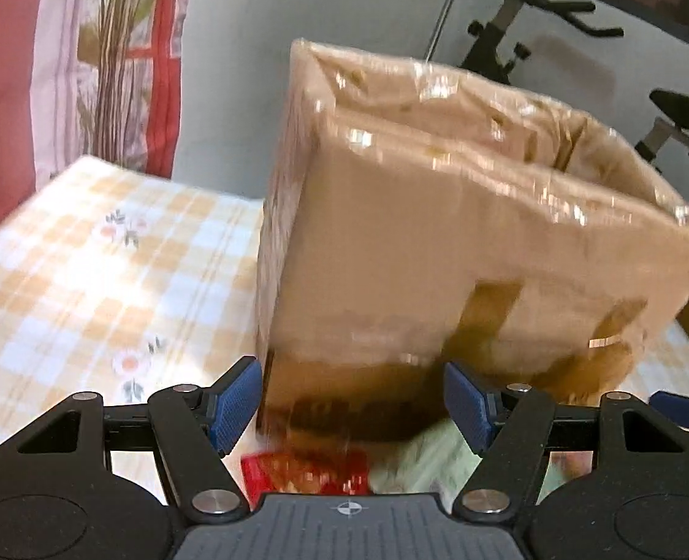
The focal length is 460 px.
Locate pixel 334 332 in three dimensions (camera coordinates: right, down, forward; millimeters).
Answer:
(-5, 28, 240)

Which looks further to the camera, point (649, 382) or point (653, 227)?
point (649, 382)

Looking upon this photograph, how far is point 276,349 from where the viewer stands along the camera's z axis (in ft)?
0.804

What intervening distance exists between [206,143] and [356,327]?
1.117 meters

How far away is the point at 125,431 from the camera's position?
0.088 metres

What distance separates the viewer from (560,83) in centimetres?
131.3

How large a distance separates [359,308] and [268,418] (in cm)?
10.9

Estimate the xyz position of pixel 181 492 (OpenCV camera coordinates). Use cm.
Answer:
(-2.5, 3.3, 6.3)

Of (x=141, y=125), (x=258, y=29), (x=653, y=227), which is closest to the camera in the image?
(x=653, y=227)

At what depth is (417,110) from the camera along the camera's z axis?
1.163ft

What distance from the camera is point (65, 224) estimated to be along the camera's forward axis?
41.6 cm

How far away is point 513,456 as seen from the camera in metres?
0.073

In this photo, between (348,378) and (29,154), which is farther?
(29,154)

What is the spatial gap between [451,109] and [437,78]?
2.9 cm

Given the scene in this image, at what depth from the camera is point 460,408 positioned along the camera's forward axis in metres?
0.115

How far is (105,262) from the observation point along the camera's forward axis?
389 mm

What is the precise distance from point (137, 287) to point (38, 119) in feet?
0.907

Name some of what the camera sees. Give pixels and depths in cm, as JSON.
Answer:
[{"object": "cardboard box", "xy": [471, 260], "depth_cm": 21.7}]
